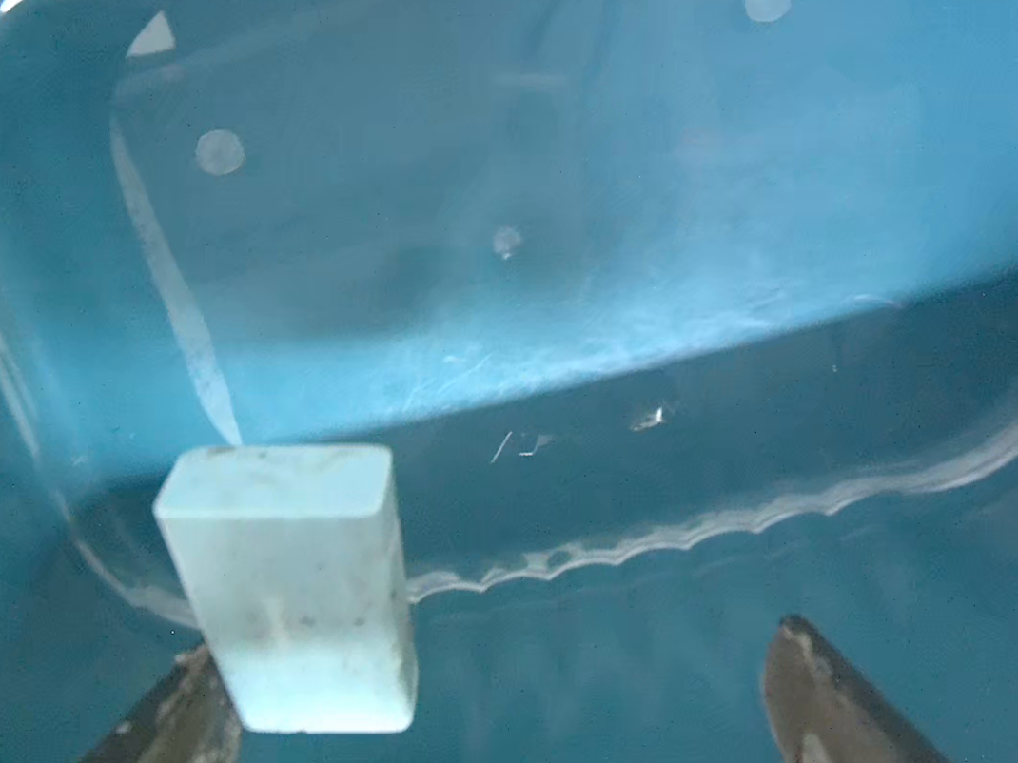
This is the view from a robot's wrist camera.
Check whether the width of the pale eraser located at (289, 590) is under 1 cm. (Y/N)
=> N
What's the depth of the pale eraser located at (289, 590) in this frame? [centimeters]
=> Estimated at 7.7 cm.
